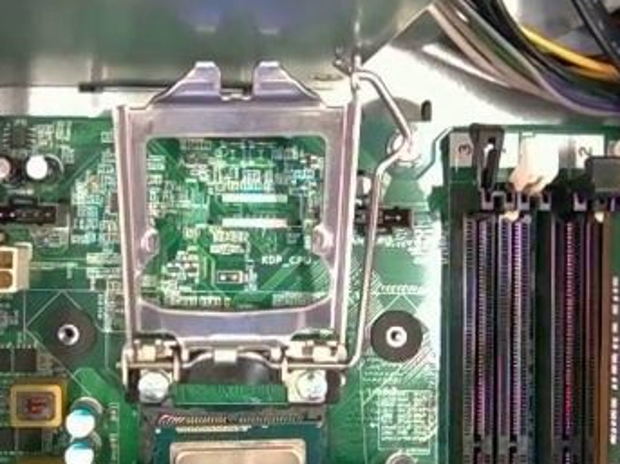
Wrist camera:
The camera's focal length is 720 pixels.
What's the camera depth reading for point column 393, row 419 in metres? 0.171 m.
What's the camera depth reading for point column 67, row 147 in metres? 0.157 m.
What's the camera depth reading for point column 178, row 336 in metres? 0.158 m.
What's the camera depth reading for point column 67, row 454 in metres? 0.150 m.
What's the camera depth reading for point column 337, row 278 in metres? 0.160 m.
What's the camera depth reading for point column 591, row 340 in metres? 0.169 m.
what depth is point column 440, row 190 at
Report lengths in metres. 0.172 m.
